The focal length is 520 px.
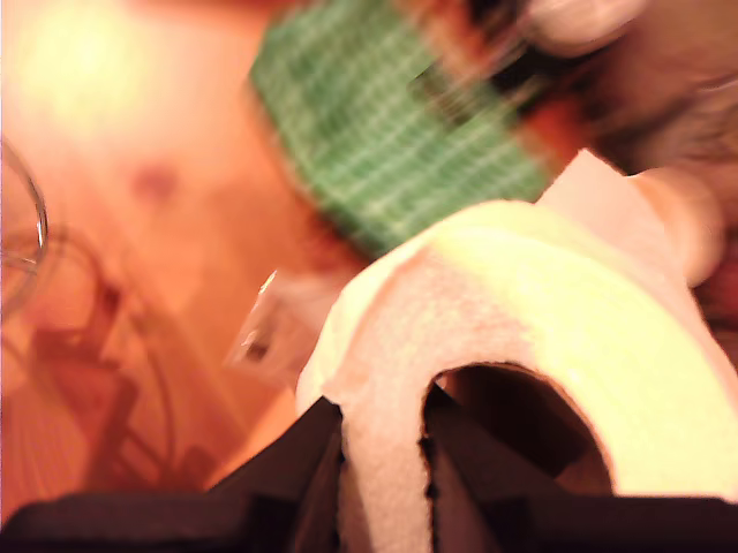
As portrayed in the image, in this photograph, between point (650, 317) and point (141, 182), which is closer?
point (650, 317)

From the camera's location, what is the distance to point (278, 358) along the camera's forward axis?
37.7cm

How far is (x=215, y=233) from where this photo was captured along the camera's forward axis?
0.383 metres

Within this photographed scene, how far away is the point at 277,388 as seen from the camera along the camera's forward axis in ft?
1.227

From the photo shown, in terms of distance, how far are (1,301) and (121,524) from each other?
1.228 feet

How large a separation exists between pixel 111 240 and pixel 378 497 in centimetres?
33.3

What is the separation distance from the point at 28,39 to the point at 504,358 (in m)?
0.438

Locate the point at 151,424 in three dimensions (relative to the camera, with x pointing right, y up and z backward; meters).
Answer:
(-0.153, -0.099, -0.356)

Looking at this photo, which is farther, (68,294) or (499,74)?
(499,74)

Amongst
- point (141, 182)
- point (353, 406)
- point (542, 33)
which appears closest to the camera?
point (353, 406)

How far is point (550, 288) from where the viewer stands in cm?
10.8

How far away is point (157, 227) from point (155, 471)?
169 millimetres

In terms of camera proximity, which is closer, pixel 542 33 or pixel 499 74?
pixel 542 33

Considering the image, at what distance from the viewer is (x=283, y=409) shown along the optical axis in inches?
14.66

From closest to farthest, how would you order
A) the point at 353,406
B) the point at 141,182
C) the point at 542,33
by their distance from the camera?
the point at 353,406 < the point at 542,33 < the point at 141,182

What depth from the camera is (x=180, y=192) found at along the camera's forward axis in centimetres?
38.3

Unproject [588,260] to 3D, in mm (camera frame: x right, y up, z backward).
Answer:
(44, 4, -109)

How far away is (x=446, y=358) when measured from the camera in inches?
4.18

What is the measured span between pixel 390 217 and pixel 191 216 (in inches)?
5.79

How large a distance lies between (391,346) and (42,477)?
34.1 centimetres

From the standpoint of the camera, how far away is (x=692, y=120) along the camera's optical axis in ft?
1.150

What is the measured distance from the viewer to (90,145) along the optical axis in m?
0.377

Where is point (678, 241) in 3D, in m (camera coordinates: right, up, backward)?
(0.205, 0.026, -0.357)
